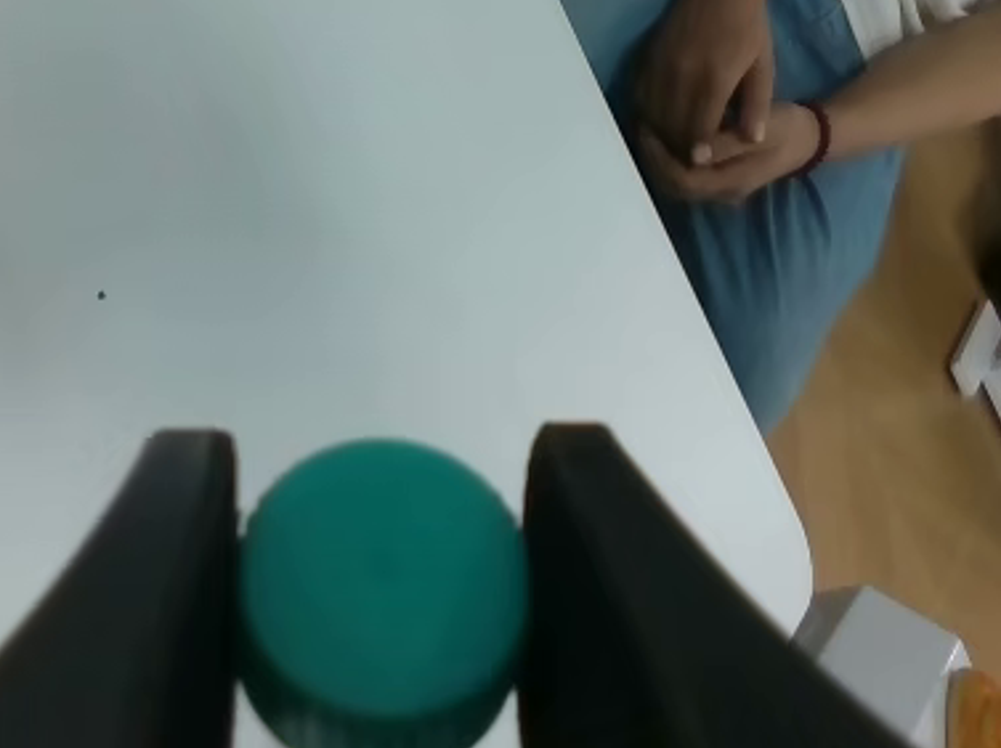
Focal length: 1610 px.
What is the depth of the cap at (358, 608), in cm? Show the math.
True span ~ 1.9 cm
Opposite edges: (240, 608), (527, 608)
Apparent span = 527 - 240 = 287 px
Distance = focal length * true span / apparent span = 1610 * 1.9 / 287 = 10.7 cm
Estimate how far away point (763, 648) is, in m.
0.084
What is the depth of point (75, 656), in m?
0.084
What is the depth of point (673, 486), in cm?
55.2
